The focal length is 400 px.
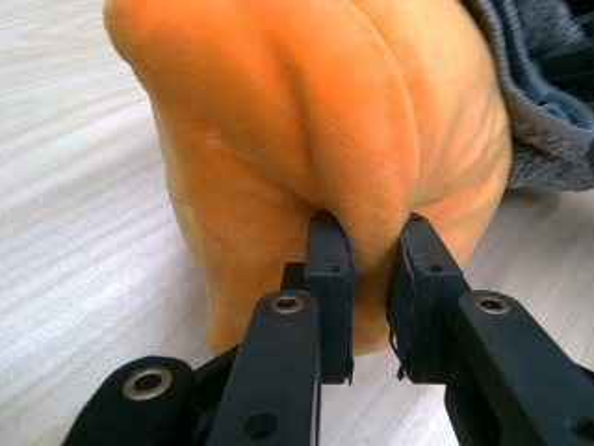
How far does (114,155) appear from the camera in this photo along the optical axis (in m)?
0.182

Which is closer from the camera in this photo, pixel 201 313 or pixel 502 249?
pixel 201 313

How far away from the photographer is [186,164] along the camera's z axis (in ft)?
0.302

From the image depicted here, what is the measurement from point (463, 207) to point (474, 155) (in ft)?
0.048

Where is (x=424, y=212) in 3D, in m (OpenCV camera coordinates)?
(0.033, -0.003, 0.103)

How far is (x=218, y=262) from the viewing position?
0.101 metres

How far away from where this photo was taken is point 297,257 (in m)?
0.099

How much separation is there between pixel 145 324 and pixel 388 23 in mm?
120

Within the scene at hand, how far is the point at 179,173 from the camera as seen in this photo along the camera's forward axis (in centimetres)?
9.5

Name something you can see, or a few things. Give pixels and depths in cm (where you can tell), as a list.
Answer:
- orange plush (310, 112)
- towel (552, 119): 13.8 cm

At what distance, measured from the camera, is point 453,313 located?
0.070m

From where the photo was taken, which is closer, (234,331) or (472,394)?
(472,394)

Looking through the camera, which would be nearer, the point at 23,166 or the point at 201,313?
the point at 201,313

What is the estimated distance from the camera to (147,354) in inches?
5.38

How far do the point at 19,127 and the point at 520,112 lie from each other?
0.660 feet

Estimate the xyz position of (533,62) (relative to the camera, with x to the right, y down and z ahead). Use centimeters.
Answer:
(9.4, -6.4, 15.1)

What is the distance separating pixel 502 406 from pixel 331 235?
1.81 inches

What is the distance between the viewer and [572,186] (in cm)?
18.2
